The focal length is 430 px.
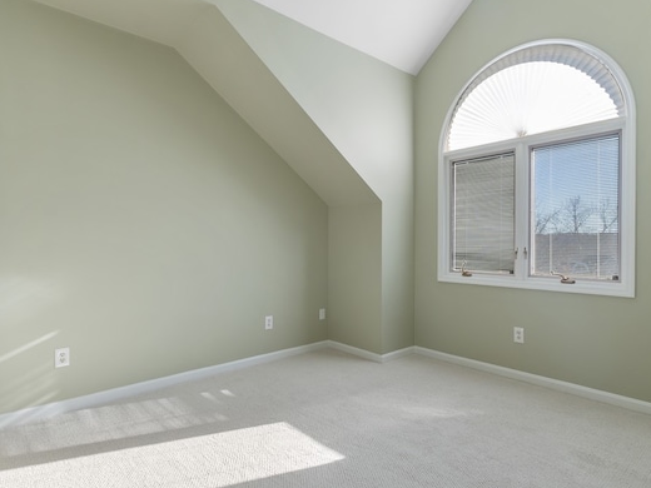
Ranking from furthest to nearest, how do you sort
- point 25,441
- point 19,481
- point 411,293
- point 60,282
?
1. point 411,293
2. point 60,282
3. point 25,441
4. point 19,481

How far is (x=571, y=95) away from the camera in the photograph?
3.08m

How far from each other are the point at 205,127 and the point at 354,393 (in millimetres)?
2383

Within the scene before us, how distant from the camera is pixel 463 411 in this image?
272cm

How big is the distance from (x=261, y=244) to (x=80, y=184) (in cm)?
149

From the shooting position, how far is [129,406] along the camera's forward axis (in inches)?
112

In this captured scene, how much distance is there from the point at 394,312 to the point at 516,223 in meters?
1.33

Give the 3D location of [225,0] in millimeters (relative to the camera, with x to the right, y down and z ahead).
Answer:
(-639, -1572, 2803)

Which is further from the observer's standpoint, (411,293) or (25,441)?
(411,293)

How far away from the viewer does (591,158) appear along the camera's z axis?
9.82 feet

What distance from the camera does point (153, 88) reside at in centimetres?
321

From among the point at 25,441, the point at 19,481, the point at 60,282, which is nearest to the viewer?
the point at 19,481

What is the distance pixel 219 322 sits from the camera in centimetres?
358

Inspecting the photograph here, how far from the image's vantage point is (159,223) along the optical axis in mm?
3236

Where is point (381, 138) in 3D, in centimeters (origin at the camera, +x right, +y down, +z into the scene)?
(51, -95, 385)

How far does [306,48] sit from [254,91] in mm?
516

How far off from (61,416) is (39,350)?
17.0 inches

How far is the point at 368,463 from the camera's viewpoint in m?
2.09

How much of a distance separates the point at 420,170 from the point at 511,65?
3.77 feet

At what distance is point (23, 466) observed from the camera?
2103 mm

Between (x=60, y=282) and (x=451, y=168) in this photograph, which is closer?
(x=60, y=282)

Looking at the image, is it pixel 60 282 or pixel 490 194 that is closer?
pixel 60 282

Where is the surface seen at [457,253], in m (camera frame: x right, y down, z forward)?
(1.20, 0.09, 3.84)
